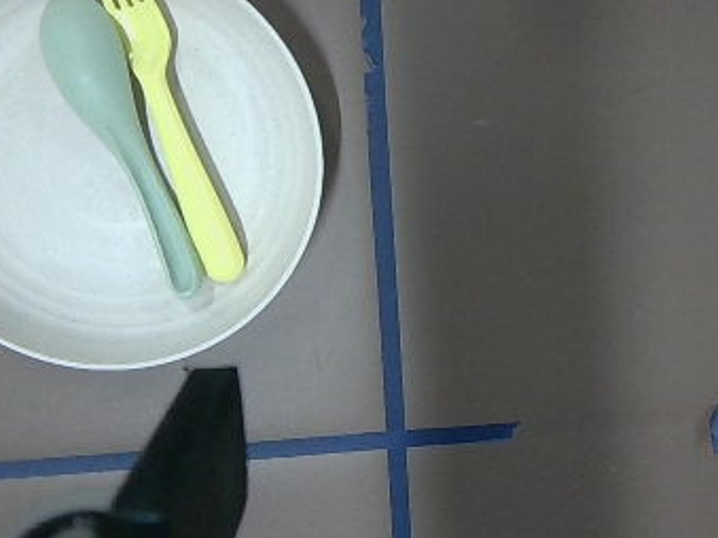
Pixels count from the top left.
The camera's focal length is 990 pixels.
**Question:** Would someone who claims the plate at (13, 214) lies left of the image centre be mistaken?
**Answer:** No.

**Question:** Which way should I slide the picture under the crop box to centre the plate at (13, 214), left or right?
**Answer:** Right.

